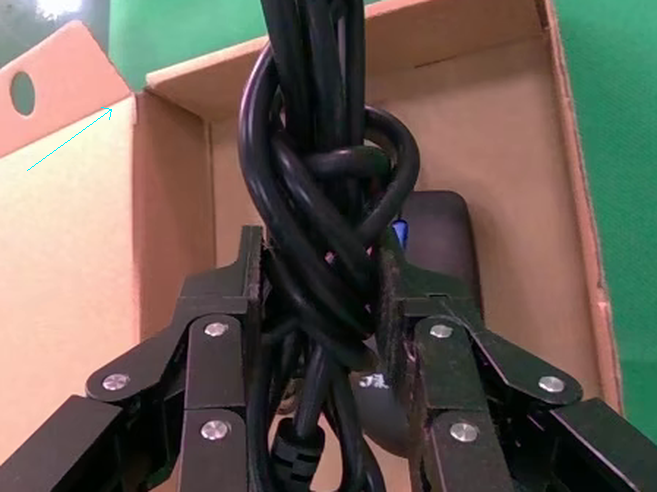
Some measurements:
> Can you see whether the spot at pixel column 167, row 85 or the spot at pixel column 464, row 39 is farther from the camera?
the spot at pixel column 167, row 85
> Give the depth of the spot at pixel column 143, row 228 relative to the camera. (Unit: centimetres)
31.6 centimetres
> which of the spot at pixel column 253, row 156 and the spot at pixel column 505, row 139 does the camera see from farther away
the spot at pixel column 505, row 139
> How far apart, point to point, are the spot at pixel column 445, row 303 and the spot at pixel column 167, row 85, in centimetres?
22.9 centimetres
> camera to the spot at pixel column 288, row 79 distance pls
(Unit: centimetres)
14.2 centimetres
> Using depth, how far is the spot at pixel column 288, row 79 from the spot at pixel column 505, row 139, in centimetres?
14.8 centimetres
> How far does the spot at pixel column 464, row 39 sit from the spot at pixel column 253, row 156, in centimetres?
15.7 centimetres
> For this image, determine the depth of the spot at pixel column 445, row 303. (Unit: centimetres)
13.4 centimetres
